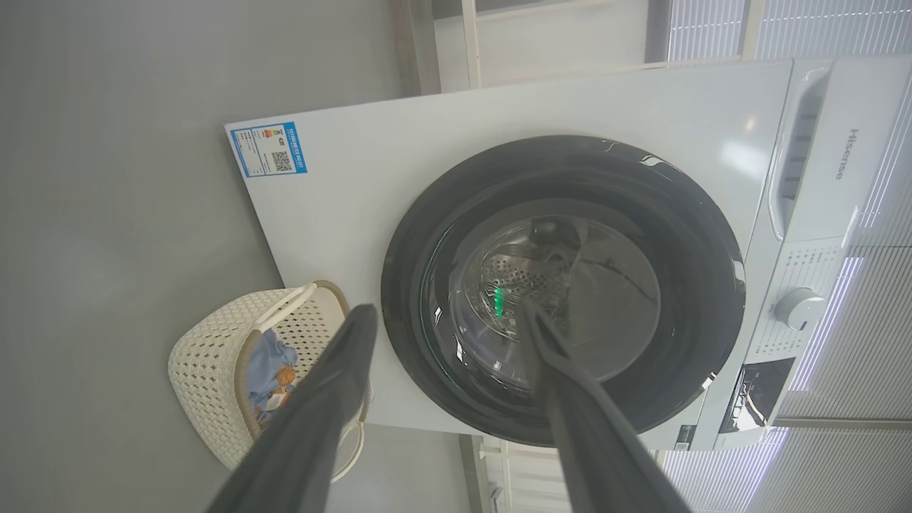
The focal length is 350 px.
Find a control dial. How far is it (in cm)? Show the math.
Location: (797, 308)
Endpoints: (788, 326), (812, 291)
Span in pixels = √((812 − 788)² + (326 − 291)²) = 42 px
Real span ≈ 5.4 cm
Depth = focal length × real span / span in pixels = 350 × 5.4 / 42 = 45.0 cm
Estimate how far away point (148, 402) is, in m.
0.408
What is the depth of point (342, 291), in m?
0.580
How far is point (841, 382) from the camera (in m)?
1.604
